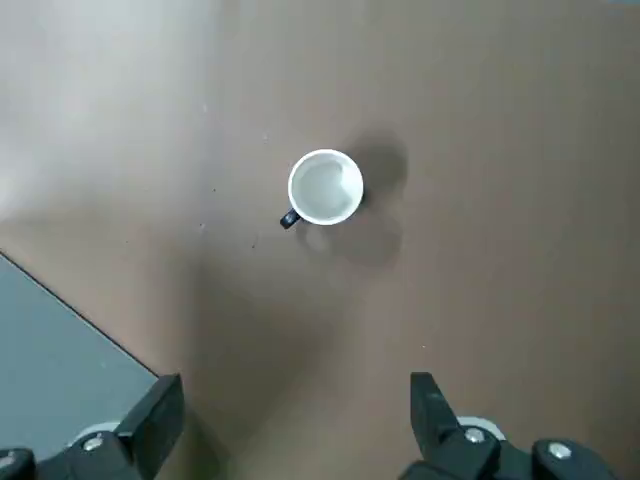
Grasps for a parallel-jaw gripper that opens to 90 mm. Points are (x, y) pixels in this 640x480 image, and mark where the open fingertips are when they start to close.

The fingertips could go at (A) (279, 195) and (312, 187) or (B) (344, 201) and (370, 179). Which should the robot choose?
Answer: A

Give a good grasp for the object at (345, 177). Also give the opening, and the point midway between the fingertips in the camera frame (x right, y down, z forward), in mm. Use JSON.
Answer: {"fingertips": [[279, 192], [319, 188]], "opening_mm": 55, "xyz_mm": [-30, -69, 521]}

